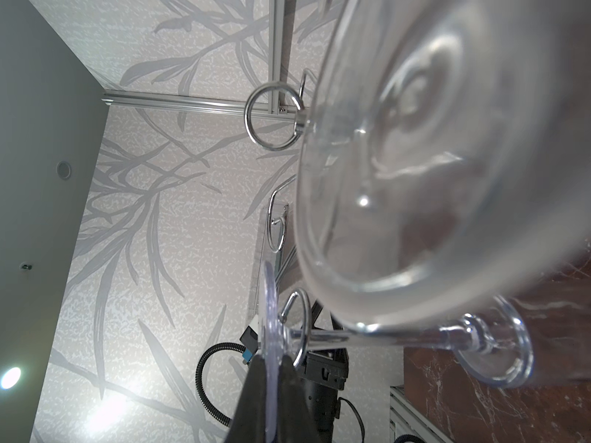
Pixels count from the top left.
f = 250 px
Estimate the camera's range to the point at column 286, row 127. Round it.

Roughly 82 cm.

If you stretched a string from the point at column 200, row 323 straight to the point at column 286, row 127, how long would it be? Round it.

Estimated: 62 cm.

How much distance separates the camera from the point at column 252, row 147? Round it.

Somewhere near 80 cm.

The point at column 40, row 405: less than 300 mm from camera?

nope

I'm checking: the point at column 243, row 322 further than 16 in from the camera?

yep

